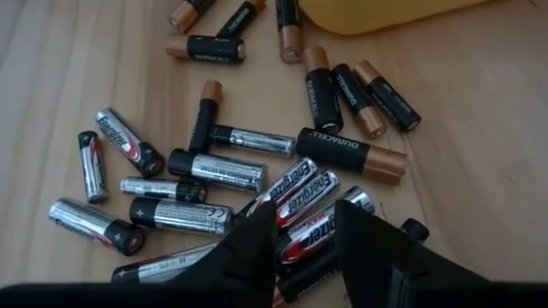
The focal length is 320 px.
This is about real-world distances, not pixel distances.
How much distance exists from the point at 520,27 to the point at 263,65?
139mm

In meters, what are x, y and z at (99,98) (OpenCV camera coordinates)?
(-0.110, -0.035, 0.199)

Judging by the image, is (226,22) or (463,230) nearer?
(463,230)

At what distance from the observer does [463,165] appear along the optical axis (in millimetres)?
141

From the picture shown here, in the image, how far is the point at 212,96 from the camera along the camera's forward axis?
0.172 meters

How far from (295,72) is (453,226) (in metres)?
0.110

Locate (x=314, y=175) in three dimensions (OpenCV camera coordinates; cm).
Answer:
(1.8, 1.0, 14.5)

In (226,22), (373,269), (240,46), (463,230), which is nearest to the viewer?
(373,269)

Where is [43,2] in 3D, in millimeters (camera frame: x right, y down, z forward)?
(-188, -123, 257)

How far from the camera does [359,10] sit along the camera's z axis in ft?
0.528

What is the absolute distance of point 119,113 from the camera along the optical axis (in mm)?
190

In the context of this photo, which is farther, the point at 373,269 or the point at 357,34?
the point at 357,34

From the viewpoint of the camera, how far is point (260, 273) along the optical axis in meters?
0.068

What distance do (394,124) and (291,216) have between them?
0.224 feet

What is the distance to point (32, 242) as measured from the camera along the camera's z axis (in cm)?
16.2

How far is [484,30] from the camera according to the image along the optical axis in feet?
0.562

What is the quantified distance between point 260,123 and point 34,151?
139mm

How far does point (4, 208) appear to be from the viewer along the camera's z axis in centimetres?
17.4

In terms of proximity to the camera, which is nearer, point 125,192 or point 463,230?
point 463,230

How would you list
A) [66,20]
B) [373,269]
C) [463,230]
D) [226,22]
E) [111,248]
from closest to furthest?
[373,269]
[463,230]
[111,248]
[226,22]
[66,20]

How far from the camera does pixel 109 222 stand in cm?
14.7

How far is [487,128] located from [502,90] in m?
0.024

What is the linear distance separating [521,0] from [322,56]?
0.116 m
